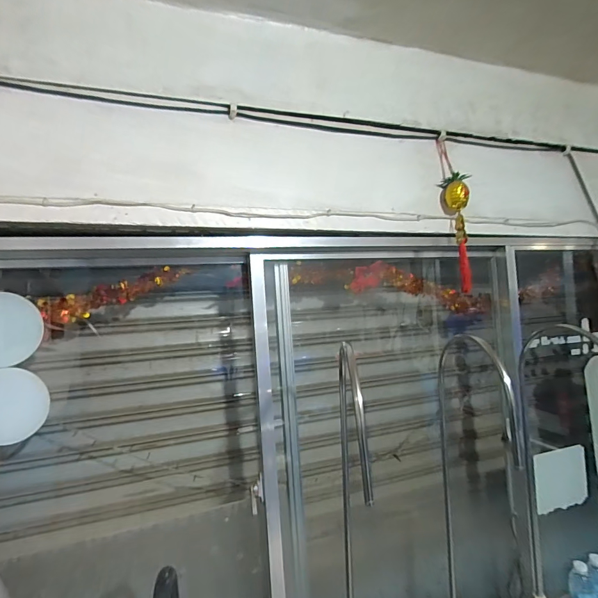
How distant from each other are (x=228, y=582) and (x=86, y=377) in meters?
0.594

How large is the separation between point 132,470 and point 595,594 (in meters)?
1.258

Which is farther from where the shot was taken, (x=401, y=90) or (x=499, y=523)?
(x=499, y=523)

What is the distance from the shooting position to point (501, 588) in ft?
3.226

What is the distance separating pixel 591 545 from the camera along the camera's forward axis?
1.043 m

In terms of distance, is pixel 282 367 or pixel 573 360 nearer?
pixel 282 367

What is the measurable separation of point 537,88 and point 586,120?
213 mm

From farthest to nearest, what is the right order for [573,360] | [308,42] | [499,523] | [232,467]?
1. [573,360]
2. [499,523]
3. [232,467]
4. [308,42]

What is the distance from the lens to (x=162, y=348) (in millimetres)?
1007

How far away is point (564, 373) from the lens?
5.008ft

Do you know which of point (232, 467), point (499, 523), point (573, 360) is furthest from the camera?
point (573, 360)

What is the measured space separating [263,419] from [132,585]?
0.424 metres

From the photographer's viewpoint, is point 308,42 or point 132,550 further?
point 308,42

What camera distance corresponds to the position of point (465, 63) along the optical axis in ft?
3.180

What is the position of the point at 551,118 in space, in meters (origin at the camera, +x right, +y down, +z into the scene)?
(0.743, -0.530, 1.092)

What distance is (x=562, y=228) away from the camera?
1.108m

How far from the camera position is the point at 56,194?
67.8 centimetres

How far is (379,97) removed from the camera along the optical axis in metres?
0.912

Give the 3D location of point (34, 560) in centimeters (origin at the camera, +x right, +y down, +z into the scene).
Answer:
(-51.8, 51.2, 72.6)

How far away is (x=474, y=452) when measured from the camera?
1.289 meters

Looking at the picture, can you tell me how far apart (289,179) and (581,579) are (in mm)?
1285

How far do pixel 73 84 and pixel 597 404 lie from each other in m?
1.540

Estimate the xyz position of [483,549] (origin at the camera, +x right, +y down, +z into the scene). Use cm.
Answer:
(49.9, 67.8, 100.3)
